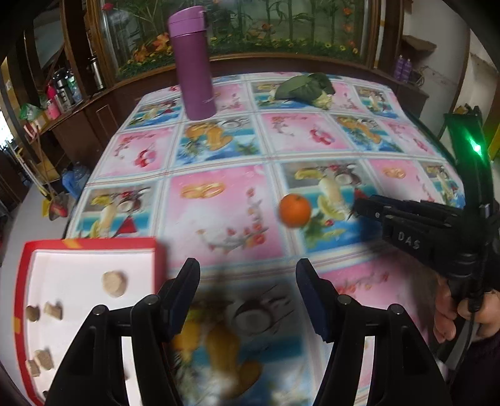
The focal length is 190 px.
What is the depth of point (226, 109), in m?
0.356
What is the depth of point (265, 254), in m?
0.180
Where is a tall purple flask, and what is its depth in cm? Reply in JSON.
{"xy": [202, 102], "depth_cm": 30.7}
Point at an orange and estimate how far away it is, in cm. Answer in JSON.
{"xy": [294, 209], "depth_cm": 17.6}
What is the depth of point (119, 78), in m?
0.840
